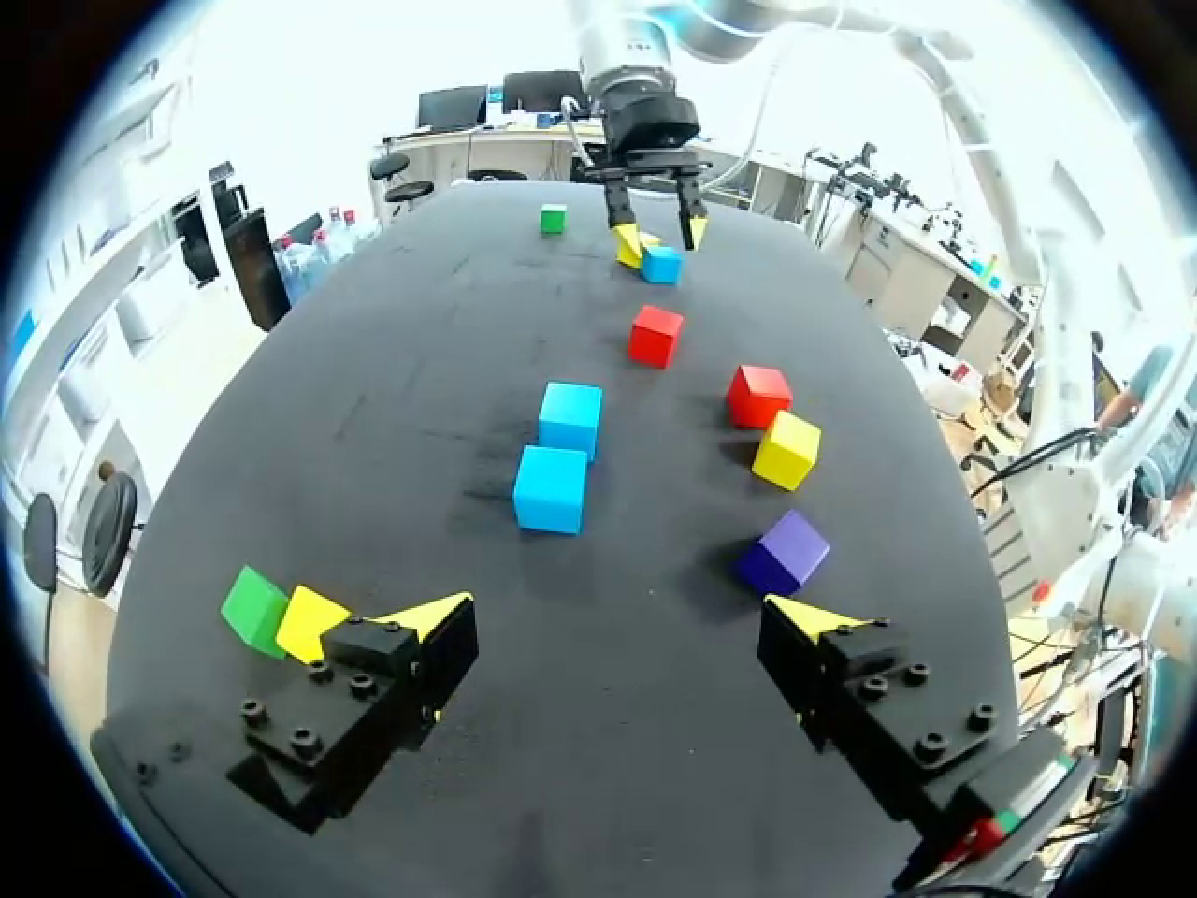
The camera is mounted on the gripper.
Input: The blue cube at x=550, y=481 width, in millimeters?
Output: 31 millimeters
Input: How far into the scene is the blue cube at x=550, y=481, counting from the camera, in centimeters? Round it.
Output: 18 centimeters
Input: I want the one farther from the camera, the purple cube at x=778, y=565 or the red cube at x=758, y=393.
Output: The red cube
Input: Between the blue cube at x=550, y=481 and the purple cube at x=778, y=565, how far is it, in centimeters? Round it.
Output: 11 centimeters
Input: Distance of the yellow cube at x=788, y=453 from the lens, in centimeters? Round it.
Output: 21 centimeters
